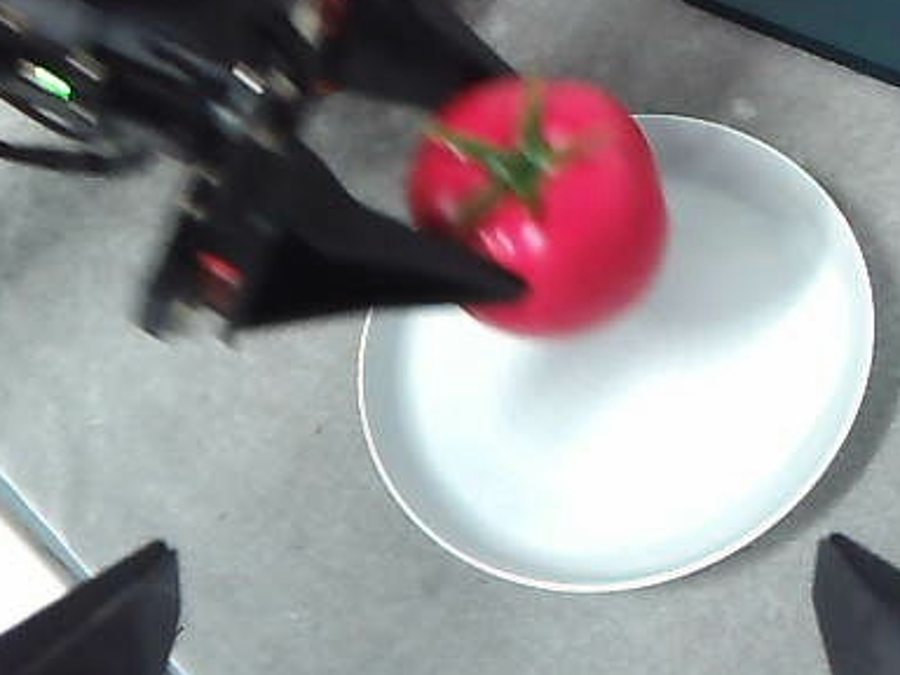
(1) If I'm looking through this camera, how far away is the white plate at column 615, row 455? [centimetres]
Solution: 36.4 cm
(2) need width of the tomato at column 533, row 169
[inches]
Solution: 2.2 in
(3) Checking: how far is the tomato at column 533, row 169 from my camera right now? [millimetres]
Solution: 280 mm
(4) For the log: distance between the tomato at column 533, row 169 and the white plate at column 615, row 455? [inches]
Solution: 4.9 in
